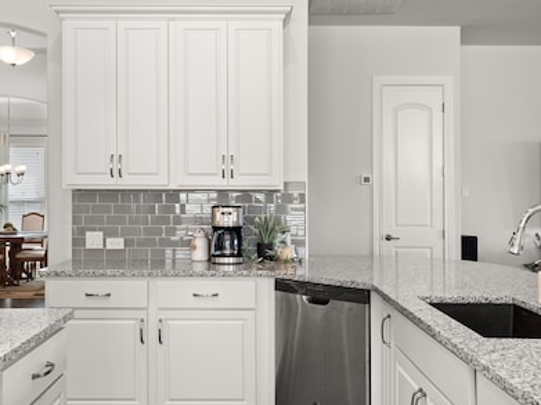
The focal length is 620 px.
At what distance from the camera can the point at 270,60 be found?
3749mm

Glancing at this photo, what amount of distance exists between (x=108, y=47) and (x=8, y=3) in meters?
0.80

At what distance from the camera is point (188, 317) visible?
3.44m

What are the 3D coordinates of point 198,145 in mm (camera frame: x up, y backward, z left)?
(345, -3753, 439)

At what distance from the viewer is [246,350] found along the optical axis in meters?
3.45

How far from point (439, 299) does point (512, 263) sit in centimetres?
433

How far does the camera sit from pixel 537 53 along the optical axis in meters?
6.48

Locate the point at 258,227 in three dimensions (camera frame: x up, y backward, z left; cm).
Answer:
(-16, -395, 8)

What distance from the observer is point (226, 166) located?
12.3ft

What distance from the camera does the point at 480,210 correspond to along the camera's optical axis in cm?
645

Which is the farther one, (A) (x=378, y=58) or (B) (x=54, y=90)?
(A) (x=378, y=58)

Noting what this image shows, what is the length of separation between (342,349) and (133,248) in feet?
5.28

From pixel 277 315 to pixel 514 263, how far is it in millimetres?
3917

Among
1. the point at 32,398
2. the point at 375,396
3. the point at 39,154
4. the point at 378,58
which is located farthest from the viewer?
the point at 39,154

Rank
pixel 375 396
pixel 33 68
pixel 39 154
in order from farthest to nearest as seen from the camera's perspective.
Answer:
pixel 39 154, pixel 33 68, pixel 375 396

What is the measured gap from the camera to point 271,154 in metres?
3.77

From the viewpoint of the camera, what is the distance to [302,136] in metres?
4.03

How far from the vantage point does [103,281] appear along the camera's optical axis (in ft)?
11.2

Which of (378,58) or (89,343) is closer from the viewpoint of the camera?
(89,343)

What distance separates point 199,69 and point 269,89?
437mm

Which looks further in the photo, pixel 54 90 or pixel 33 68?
pixel 33 68

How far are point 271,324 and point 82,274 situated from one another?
1.09 meters

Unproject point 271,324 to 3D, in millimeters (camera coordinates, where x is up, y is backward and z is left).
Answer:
(-676, -3446, -6)
